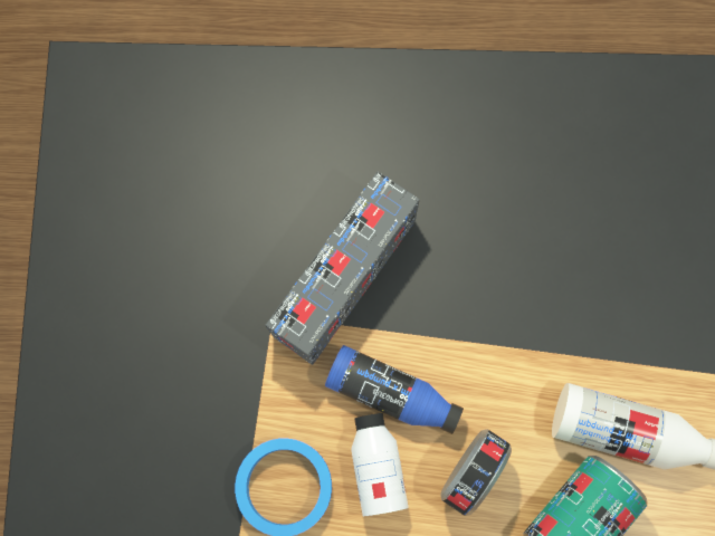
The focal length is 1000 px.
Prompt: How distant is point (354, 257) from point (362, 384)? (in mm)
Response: 131

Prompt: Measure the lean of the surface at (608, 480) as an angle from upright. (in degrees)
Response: 69

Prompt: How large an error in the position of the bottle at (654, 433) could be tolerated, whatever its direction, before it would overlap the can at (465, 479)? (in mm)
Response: 48

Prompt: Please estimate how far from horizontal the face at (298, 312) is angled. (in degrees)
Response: 0

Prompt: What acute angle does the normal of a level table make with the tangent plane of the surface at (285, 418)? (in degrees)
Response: 90

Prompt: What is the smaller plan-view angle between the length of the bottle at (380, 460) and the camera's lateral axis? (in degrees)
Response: 80

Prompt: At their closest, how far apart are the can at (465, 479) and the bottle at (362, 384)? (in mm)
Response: 22

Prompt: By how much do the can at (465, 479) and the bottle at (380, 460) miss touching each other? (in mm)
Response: 35

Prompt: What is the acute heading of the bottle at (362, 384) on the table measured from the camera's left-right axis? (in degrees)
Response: 24

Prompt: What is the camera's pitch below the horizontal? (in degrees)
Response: 78

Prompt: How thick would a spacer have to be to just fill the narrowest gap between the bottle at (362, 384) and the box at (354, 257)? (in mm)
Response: 17

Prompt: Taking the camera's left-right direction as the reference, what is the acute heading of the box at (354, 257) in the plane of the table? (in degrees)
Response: 55

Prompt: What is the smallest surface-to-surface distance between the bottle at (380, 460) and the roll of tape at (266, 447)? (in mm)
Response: 26

